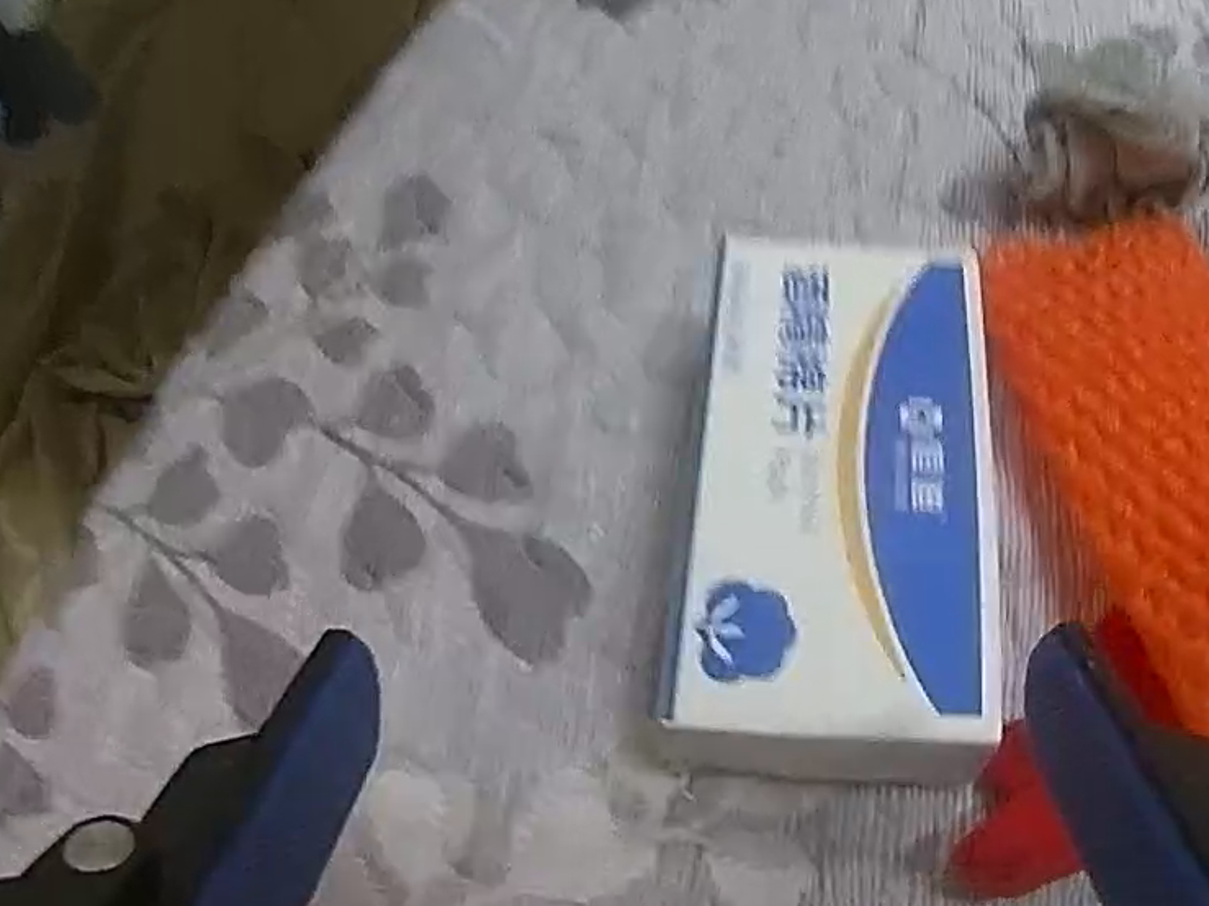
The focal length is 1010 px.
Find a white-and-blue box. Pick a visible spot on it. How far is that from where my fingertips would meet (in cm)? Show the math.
Where the fingertips would meet: pixel (699, 630), depth: about 13.1 cm
White-and-blue box: pixel (833, 645), depth: about 15.9 cm
Ahead = object depth - fingertip depth = 15.9 - 13.1 = 2.8 cm
Right of the fingertips: about 2.2 cm
Down from the fingertips: about 1.0 cm
Distance = sqrt(ahead^2 + right^2 + down^2) = sqrt(2.8^2 + 2.2^2 + 1.0^2) = 3.7 cm
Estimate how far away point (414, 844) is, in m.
0.17
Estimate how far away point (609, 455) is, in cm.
21.6
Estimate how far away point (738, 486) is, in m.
0.18
